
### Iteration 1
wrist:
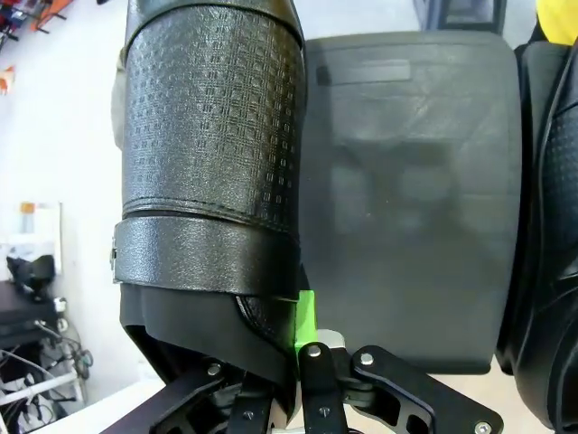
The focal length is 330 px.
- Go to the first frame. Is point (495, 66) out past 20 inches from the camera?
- no

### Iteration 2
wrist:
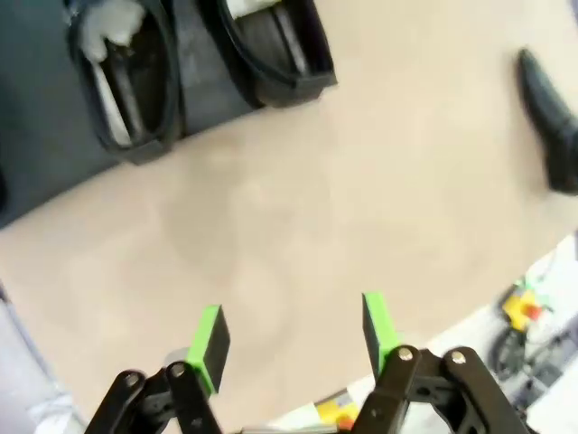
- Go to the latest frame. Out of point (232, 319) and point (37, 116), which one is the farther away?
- point (232, 319)
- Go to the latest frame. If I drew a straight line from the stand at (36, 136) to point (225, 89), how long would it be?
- ~7.4 inches

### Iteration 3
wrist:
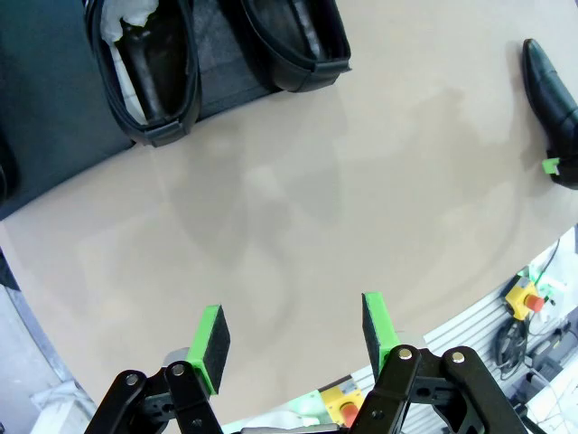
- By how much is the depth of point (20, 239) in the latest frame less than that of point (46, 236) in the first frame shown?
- 65.1 inches

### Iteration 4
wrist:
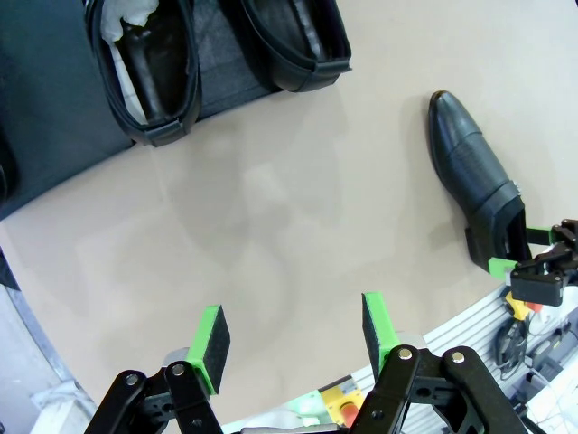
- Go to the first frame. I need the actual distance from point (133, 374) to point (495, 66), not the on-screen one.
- ~84.0 inches
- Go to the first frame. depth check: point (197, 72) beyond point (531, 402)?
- no
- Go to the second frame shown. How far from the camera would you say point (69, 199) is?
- ~12.4 inches
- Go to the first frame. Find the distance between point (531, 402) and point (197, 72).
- ~9.9 inches
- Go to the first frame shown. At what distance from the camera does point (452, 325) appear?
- ~8.8 inches
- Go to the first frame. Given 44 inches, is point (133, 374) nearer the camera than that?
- no
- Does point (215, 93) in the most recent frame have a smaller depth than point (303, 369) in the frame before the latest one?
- yes
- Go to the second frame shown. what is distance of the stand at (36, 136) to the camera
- ~9.2 inches
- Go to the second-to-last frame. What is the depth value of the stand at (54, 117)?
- ~9.4 inches
